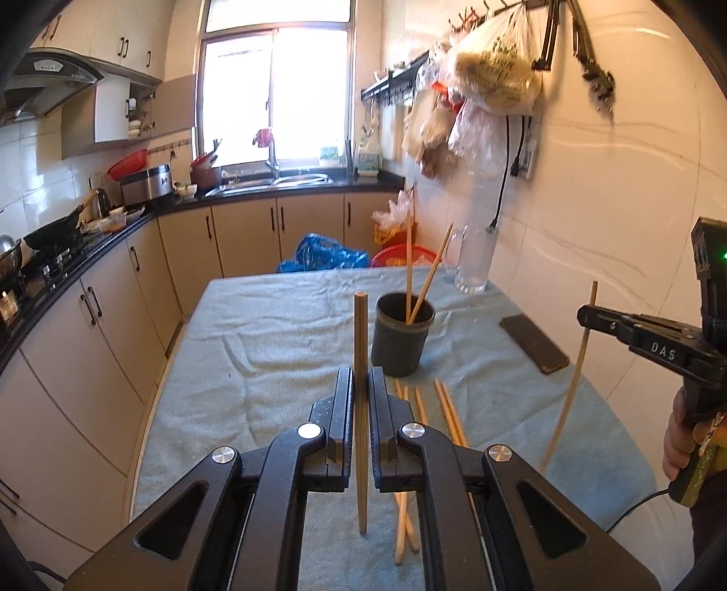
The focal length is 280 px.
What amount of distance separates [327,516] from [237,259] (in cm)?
150.4

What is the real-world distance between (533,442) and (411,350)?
8.68 inches

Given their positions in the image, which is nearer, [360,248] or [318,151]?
[360,248]

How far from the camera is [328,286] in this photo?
615 millimetres

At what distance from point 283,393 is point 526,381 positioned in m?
0.377

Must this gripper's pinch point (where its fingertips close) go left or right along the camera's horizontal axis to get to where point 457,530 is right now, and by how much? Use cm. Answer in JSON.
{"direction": "right", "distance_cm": 2.1}

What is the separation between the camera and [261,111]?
1.563 metres

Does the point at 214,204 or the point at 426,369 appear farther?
the point at 214,204

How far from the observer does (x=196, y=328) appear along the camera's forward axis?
18.14 inches

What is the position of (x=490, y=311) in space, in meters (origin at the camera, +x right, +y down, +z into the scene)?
(0.279, 0.017, 0.560)

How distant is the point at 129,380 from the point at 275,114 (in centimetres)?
187.4

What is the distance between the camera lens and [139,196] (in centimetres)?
108.9

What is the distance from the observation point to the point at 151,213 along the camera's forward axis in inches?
44.59

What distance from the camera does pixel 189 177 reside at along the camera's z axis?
156.2 cm

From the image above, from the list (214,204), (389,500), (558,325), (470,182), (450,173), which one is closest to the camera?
(389,500)

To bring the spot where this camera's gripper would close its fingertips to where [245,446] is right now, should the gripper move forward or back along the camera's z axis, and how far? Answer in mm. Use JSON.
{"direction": "forward", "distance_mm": 151}

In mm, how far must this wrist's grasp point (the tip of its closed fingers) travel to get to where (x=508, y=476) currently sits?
85

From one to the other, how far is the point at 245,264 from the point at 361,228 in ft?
2.310

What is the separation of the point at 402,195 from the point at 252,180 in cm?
107.8

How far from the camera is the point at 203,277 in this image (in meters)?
1.484

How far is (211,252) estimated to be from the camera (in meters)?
1.419

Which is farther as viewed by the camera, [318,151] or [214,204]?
[318,151]

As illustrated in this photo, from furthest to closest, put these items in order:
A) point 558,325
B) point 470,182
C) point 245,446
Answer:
point 470,182 > point 558,325 > point 245,446

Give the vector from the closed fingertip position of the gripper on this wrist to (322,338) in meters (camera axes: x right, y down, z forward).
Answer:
(-0.065, 0.025, 0.338)

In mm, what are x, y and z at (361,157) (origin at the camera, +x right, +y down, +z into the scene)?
(4, -990, 1721)

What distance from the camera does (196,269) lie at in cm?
144.4

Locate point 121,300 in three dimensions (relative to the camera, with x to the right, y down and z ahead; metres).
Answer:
(-1.040, -0.011, 0.881)
